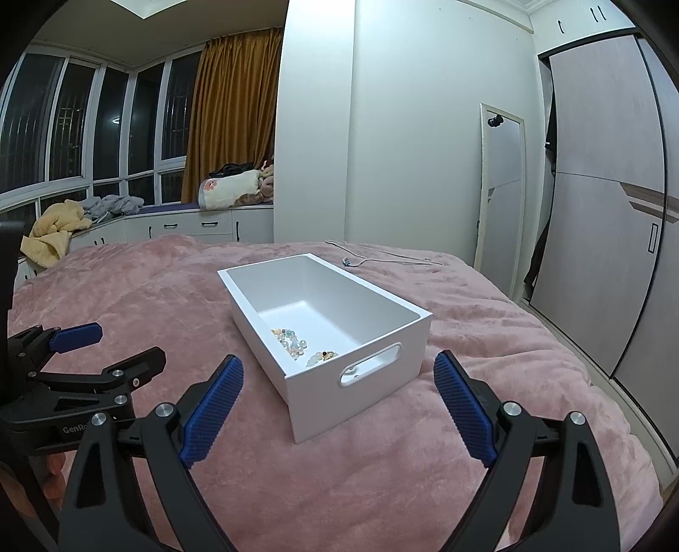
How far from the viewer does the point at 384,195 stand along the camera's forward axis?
4.426 feet

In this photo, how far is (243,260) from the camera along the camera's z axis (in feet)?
2.272

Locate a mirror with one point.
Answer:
[501,191]

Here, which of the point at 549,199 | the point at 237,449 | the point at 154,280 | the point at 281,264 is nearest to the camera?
the point at 237,449

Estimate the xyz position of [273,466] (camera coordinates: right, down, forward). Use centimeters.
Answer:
(-6.2, 17.5, 19.7)

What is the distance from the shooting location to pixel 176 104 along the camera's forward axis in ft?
5.844

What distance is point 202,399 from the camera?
77mm

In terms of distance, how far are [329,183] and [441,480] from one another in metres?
1.304

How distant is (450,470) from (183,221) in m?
1.997

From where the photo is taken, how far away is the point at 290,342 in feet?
1.292

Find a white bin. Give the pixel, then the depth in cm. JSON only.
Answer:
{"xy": [327, 336], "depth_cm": 41.6}

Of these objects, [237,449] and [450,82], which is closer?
[237,449]

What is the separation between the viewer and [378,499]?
164 millimetres

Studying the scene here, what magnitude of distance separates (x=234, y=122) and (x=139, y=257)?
6.035 feet

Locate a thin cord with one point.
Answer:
(385, 261)

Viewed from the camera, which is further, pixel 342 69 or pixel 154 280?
pixel 342 69

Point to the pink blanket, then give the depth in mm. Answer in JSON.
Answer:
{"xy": [149, 297], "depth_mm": 439}

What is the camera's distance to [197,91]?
160.5 centimetres

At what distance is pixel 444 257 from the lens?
775 millimetres

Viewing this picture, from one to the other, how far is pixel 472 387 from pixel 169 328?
1.498ft

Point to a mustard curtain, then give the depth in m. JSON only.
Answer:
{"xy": [229, 115], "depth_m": 1.772}

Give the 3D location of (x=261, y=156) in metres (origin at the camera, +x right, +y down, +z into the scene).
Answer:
(-0.609, -0.988, 1.812)
